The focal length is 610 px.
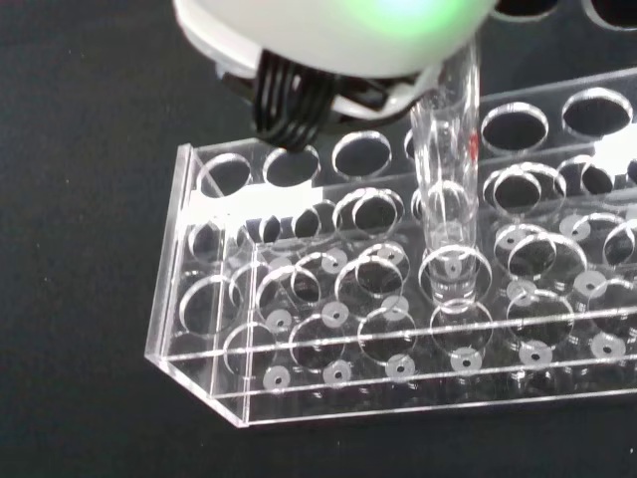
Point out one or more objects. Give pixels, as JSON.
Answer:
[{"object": "rack", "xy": [328, 339]}, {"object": "test tube", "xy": [445, 199]}]

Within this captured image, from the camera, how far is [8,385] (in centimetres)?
26.8

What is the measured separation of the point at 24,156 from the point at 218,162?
7.39 inches

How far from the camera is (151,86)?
0.351 metres

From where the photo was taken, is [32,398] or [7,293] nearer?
[32,398]

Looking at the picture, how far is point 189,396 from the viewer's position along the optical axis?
0.800 ft

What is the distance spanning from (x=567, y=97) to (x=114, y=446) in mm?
207

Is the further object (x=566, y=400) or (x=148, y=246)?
(x=148, y=246)

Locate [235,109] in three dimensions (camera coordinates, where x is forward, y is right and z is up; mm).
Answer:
(324, -46, 70)

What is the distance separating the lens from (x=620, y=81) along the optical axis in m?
0.185

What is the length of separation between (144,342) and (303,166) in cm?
10.8

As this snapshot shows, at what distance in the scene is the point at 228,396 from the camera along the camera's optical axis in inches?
8.05

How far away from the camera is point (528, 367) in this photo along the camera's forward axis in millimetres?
210

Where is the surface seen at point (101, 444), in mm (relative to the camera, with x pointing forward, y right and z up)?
(242, -87, -81)

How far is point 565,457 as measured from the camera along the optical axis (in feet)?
0.655

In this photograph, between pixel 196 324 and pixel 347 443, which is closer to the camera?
pixel 196 324

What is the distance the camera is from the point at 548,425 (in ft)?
0.676

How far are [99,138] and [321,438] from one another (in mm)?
212
